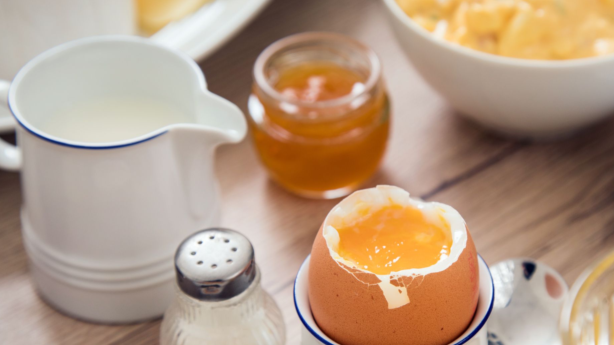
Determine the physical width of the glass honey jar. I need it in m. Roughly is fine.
about 0.05 m
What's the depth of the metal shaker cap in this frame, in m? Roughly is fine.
about 0.33 m
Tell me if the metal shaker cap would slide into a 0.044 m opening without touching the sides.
yes
